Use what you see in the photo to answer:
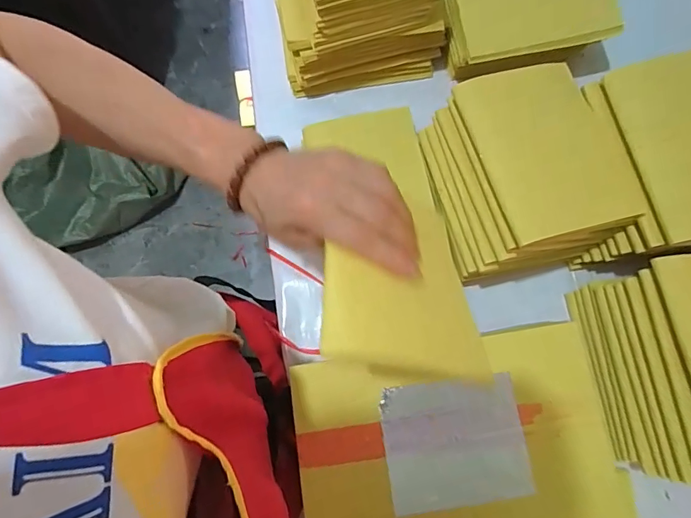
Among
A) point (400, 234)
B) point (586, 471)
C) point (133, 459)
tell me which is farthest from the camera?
point (586, 471)

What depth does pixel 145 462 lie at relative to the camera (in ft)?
0.548

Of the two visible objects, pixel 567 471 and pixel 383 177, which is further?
pixel 567 471

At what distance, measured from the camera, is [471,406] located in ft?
1.084

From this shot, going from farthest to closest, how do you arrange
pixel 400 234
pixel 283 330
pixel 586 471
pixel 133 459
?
pixel 283 330 > pixel 586 471 > pixel 400 234 > pixel 133 459

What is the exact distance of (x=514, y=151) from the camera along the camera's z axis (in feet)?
1.177

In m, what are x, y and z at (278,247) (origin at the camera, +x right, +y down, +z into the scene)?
(-0.071, -0.012, 0.456)

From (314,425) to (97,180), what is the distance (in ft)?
4.125

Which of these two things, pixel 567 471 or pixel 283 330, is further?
pixel 283 330

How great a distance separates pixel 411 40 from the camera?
452 mm

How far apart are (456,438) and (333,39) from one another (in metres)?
0.376

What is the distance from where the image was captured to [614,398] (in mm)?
395

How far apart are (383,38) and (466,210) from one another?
19.9 centimetres

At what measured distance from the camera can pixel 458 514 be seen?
0.317 m

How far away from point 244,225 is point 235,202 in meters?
1.130

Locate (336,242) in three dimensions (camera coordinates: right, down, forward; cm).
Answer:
(-0.6, -1.0, 26.3)

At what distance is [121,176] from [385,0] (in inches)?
45.31

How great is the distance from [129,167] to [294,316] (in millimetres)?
1094

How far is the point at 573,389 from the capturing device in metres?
0.333

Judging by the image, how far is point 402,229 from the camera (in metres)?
0.277

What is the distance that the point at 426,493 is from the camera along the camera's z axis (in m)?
0.315

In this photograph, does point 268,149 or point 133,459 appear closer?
point 133,459

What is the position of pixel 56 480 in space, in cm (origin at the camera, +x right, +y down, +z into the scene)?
(-9.8, 7.5, 14.6)
